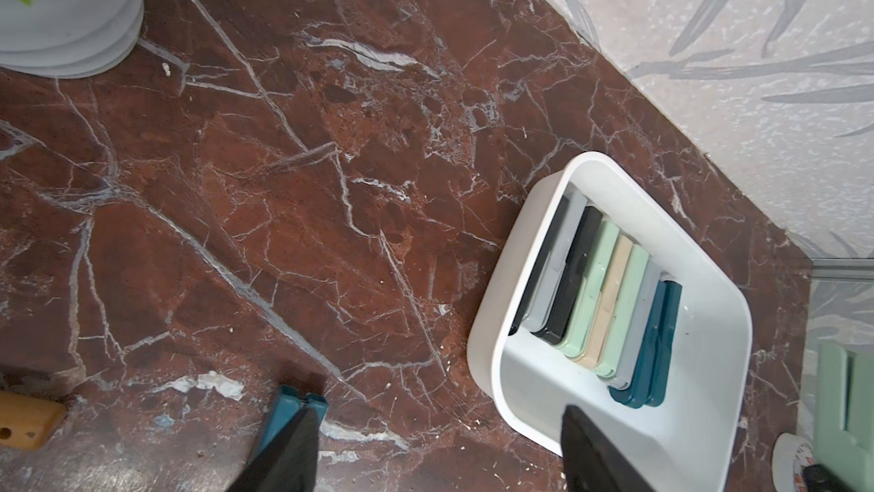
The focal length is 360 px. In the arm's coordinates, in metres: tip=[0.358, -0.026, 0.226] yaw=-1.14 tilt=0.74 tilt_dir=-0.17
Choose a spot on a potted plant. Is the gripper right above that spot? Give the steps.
Potted plant: pixel (58, 19)
Where the gripper would land: (316, 323)
Error right in the image ≈ -0.131 m
Error up in the image ≈ 0.146 m
Image right, in the arm's axes = (cos(yaw), sin(yaw)) = (cos(-1.14), sin(-1.14)) = (0.418, -0.909)
Image up, in the arm's axes = (-sin(yaw), cos(yaw)) = (0.909, 0.418)
Move = error right · image right + error up · image up = -0.131 · (0.418, -0.909) + 0.146 · (0.909, 0.418) = (0.078, 0.180) m
New position = tip + move = (0.358, -0.026) + (0.078, 0.180) = (0.436, 0.154) m
Distance to move = √(0.078² + 0.180²) = 0.196 m
Lined up (within 0.02 m)? 0.196 ≥ 0.02, so no
